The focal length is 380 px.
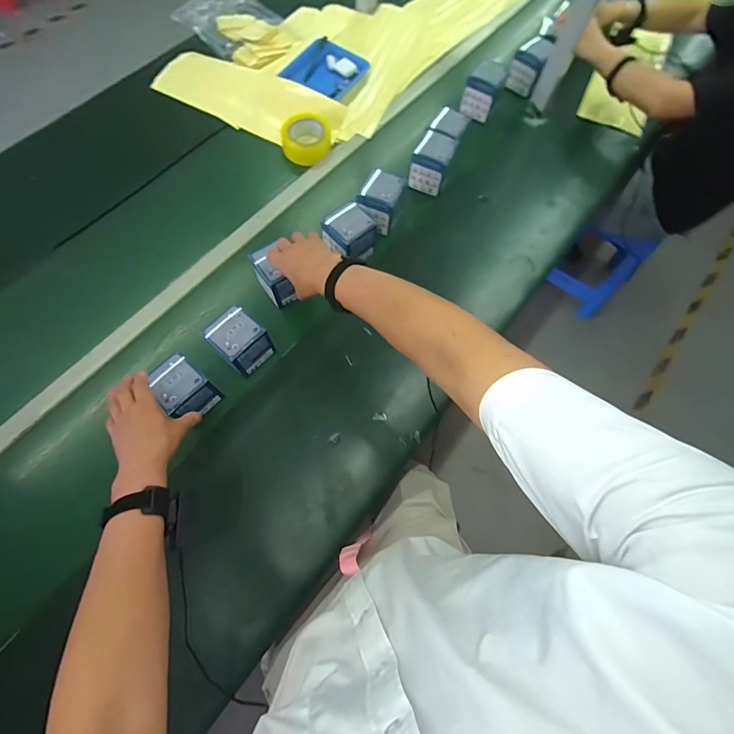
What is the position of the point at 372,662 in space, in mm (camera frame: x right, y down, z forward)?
(5, 242, 308)

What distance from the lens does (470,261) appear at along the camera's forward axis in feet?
2.746

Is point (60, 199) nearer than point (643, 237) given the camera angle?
Yes

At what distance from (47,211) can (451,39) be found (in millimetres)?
1199

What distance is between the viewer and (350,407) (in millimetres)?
762

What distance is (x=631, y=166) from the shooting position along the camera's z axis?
105.7 centimetres

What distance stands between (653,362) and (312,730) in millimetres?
1931

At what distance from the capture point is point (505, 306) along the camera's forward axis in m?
0.814

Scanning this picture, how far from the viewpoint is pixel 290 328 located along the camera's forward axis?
75.0 cm

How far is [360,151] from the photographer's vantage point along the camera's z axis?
99.7 cm

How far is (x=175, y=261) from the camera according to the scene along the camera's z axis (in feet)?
3.508

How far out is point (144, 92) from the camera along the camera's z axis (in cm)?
99.0

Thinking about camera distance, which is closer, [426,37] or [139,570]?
[139,570]

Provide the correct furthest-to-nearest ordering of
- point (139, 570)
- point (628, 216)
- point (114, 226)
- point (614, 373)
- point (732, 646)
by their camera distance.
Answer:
point (614, 373) > point (628, 216) > point (114, 226) > point (139, 570) > point (732, 646)

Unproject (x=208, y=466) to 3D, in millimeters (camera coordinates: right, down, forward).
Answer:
(-285, 180, 675)

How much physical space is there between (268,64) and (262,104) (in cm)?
17.1

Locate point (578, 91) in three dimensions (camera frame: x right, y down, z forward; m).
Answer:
(0.582, -0.757, 1.032)

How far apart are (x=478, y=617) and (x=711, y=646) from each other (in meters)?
0.145

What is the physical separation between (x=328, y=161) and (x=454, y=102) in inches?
16.68

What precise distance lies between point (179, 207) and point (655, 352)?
1.946 meters

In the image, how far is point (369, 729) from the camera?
0.227 m

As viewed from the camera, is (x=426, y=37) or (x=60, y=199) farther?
(x=426, y=37)

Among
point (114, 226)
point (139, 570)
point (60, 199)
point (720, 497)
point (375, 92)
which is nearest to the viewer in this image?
point (720, 497)
